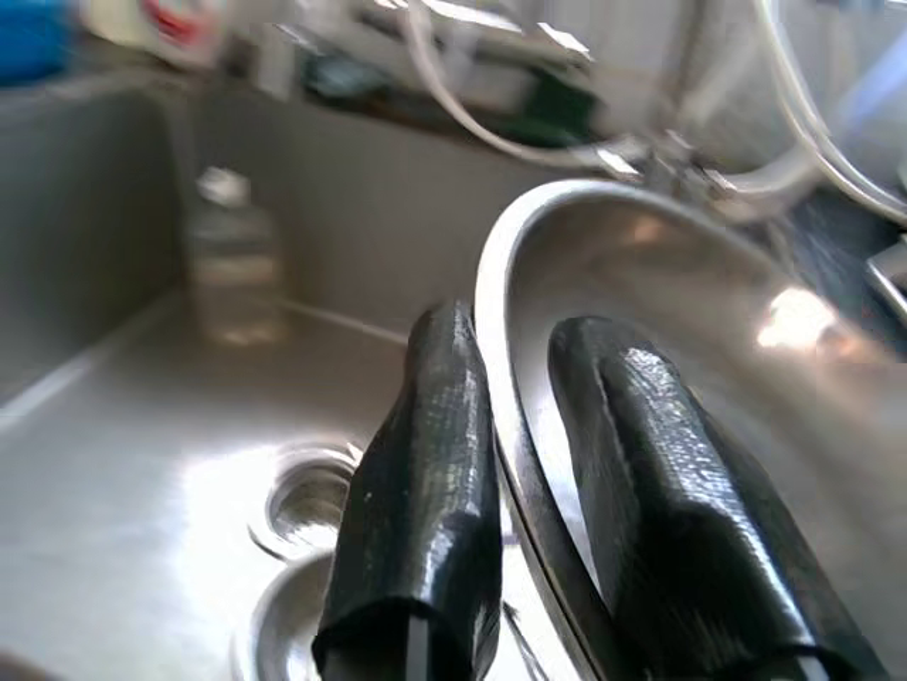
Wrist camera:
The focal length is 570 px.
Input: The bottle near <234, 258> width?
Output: around 7.6 centimeters
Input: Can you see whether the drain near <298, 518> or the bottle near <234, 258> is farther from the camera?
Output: the bottle
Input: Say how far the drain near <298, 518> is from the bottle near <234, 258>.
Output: around 23.3 centimeters
